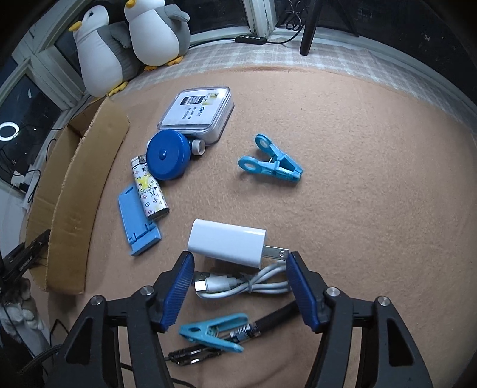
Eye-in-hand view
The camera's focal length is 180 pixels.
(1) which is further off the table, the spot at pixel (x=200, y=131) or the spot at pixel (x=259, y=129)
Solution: spot at pixel (x=200, y=131)
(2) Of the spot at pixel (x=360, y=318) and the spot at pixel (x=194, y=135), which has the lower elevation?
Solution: spot at pixel (x=194, y=135)
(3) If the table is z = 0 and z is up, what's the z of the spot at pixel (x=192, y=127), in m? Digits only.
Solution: 0.02
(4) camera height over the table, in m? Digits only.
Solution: 0.14
